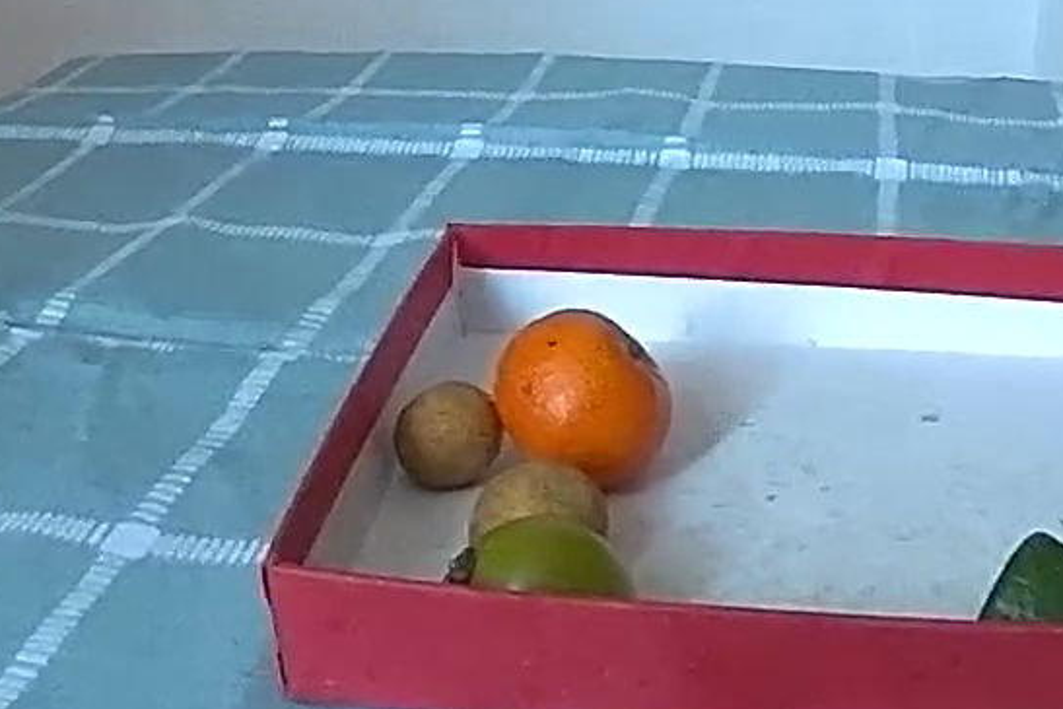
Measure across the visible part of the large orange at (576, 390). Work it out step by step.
Physical span ~ 4.3 cm
Edge pixels: (499, 357), (667, 429)
Apparent span = sqrt((667 - 499)**2 + (429 - 357)**2) = 183 px
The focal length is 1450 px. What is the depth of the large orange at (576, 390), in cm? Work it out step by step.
Distance = focal length * physical span / apparent span = 1450 * 4.3 / 183 = 34.1 cm
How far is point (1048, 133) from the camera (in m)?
0.646
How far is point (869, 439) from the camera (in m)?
0.374
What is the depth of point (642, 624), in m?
0.258
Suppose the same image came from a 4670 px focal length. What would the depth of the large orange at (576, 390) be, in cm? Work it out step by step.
Distance = focal length * physical span / apparent span = 4670 * 4.3 / 183 = 109.7 cm
